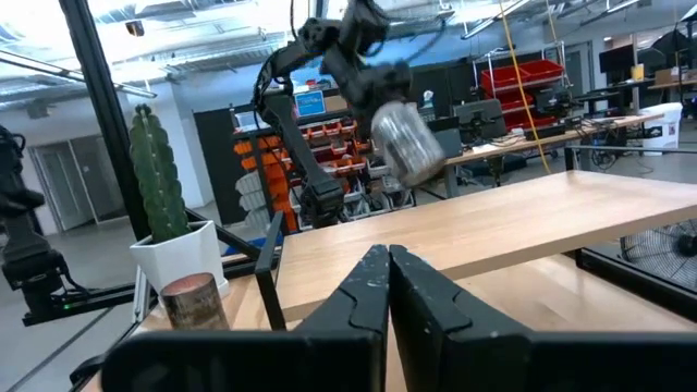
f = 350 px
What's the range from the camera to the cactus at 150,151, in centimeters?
60.1 centimeters
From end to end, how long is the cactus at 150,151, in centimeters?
23.7 centimeters
